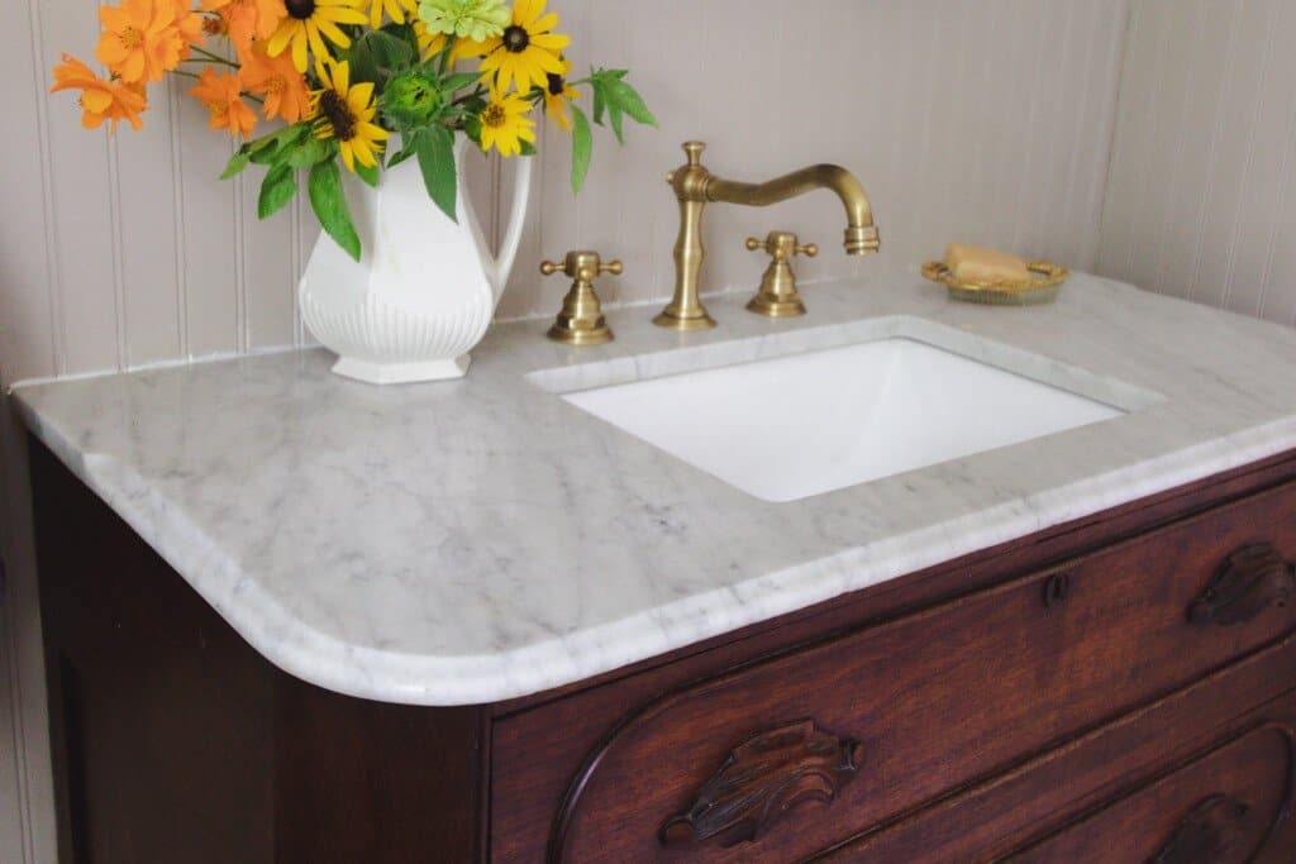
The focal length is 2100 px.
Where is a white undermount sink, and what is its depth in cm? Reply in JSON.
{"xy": [848, 407], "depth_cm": 197.9}
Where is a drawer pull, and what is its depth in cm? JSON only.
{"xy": [765, 786], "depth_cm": 141.5}
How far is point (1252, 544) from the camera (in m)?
1.746
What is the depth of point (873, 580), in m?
1.437
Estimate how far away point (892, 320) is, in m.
2.000
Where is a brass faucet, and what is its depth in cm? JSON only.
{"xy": [749, 196], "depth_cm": 181.0}
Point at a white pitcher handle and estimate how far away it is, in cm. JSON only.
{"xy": [515, 220], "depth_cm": 171.4}
